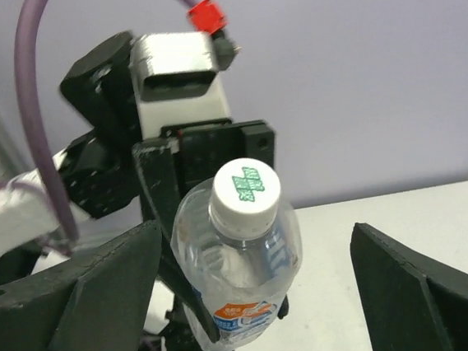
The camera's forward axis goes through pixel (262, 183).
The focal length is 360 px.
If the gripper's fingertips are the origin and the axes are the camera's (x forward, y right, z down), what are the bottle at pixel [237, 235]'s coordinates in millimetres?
(13, -8, 5)
